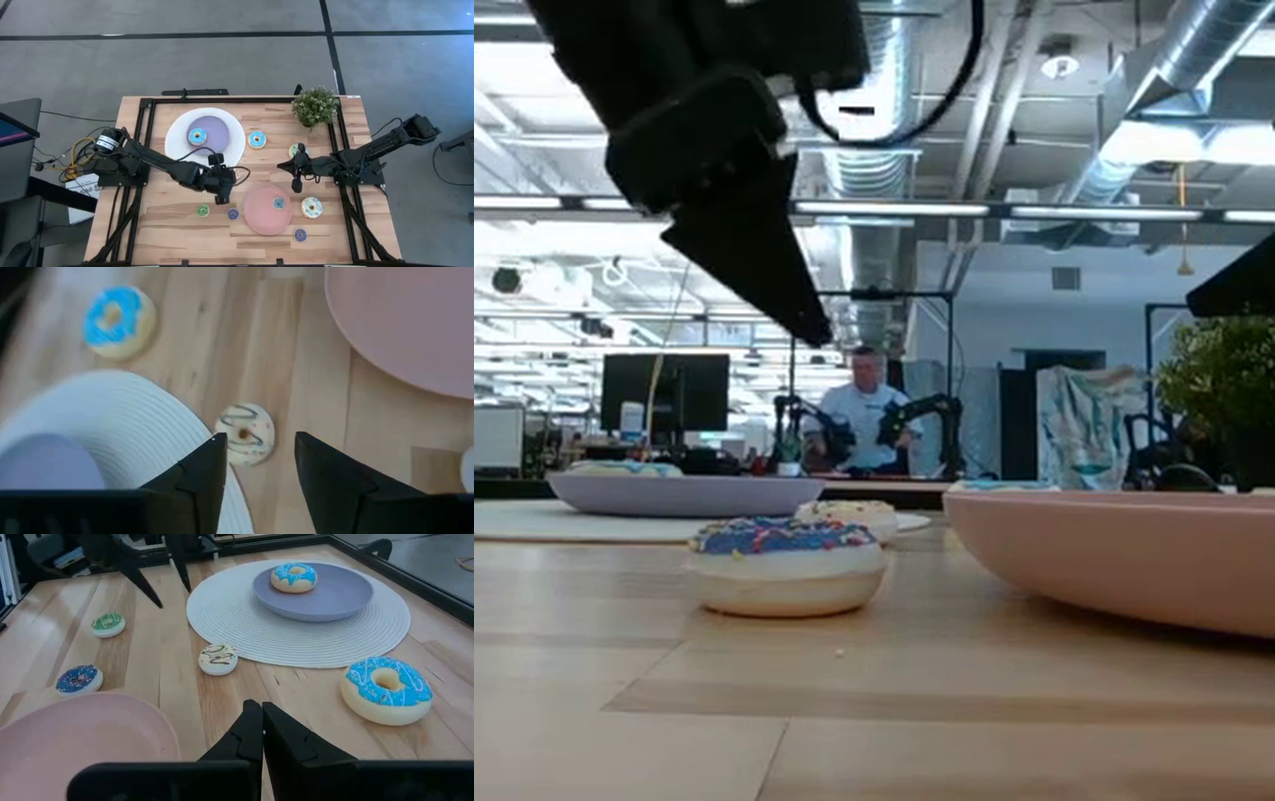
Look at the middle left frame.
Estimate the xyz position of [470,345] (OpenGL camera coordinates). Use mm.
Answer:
(159, 37, -165)

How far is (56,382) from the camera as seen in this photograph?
0.294m

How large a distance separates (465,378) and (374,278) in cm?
9.9

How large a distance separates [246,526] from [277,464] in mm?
51

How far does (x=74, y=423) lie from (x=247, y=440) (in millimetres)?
198

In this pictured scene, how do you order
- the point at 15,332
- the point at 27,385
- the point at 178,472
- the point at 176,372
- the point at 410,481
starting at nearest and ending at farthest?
the point at 178,472 → the point at 410,481 → the point at 176,372 → the point at 27,385 → the point at 15,332

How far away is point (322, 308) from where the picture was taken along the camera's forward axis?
213 mm

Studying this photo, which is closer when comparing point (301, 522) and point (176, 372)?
point (301, 522)

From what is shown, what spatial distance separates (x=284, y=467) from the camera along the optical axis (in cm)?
18.8

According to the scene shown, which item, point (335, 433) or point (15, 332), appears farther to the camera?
point (15, 332)

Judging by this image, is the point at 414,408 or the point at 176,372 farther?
the point at 176,372

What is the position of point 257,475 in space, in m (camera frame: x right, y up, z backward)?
(0.016, -0.058, -0.193)

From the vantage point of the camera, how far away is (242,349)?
22.7 centimetres

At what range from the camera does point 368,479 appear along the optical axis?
6.3 cm

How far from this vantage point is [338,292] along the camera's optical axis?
7.52 inches

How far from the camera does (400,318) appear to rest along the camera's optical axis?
182mm

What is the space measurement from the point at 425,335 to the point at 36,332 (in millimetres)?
436

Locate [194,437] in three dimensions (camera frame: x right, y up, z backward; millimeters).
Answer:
(-37, -32, -215)

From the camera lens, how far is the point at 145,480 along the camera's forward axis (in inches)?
8.62

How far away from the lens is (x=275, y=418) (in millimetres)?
200

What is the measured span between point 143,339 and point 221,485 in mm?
207

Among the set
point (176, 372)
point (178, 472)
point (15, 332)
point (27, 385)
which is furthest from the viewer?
point (15, 332)

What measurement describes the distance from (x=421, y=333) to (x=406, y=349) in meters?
0.017
